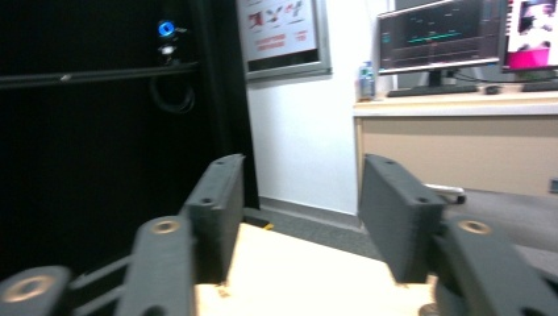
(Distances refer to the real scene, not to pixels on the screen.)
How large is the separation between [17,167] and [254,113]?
4.054ft

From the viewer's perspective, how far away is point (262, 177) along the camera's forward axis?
6.726ft

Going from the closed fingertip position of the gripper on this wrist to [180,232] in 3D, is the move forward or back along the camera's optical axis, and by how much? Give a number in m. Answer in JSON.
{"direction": "back", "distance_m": 0.046}

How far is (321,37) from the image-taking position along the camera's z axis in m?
1.490

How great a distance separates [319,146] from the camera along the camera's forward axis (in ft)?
5.576

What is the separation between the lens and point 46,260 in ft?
4.403

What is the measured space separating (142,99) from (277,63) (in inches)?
31.35

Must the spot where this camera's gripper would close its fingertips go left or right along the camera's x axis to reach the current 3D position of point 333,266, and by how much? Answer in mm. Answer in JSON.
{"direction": "right", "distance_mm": 91}

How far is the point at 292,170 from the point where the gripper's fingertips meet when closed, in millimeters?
1760

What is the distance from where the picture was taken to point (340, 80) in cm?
150.9

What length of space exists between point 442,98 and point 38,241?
6.580ft

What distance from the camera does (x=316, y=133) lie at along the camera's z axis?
1.685m

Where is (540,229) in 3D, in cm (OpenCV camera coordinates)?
(131.7, 36.3, 143.1)

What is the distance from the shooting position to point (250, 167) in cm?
174.2

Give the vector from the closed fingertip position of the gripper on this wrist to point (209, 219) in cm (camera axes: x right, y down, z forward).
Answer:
(-2.6, 0.9, -3.9)

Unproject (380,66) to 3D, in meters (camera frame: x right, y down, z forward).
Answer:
(0.611, -0.544, 1.702)

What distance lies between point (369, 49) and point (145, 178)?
1.468 metres

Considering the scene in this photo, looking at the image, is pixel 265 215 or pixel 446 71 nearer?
pixel 446 71

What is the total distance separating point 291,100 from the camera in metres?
1.720

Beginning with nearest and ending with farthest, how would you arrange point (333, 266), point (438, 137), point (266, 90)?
point (333, 266), point (438, 137), point (266, 90)

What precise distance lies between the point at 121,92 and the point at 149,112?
0.580 ft

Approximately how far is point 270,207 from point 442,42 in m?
1.457

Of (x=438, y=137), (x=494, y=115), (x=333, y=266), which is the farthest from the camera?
(x=438, y=137)

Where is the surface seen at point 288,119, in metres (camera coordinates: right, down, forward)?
(0.064, -0.237, 1.767)

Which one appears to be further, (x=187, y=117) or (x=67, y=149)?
(x=187, y=117)

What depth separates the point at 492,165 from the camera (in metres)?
1.213
